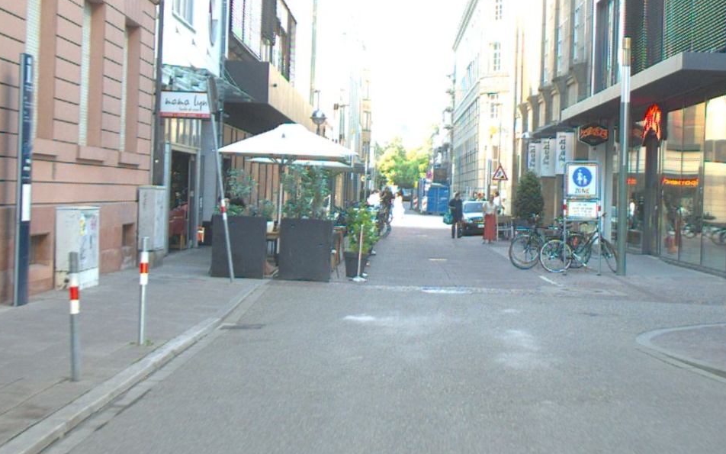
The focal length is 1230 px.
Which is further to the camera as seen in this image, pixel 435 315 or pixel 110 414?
pixel 435 315

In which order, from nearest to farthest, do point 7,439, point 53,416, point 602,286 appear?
point 7,439 < point 53,416 < point 602,286

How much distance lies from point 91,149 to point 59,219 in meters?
1.88

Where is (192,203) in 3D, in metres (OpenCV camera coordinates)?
(-3.98, -0.52, 28.73)

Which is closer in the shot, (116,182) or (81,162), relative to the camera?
(81,162)

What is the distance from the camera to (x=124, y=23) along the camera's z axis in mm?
20300

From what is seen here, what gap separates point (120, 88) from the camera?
2028 cm

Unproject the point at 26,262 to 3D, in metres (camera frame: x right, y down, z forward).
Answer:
(-3.94, 0.40, 14.45)

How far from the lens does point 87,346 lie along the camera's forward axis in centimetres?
1164

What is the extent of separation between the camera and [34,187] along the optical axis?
1559cm

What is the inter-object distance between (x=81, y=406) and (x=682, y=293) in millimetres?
14427

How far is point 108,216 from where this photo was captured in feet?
64.0

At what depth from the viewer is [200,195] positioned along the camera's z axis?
29.0 m

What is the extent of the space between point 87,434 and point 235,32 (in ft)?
83.9

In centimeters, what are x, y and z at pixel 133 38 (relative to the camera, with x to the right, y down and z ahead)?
(-411, -321, 2190)

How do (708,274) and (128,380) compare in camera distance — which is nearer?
(128,380)

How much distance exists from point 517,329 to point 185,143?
1412cm

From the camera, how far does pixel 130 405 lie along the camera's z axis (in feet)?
30.2

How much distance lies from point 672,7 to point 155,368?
2111 cm

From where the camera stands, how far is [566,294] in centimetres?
1984

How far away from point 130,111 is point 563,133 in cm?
2431

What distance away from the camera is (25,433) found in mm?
7601

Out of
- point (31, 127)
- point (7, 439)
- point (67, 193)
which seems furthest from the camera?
point (67, 193)
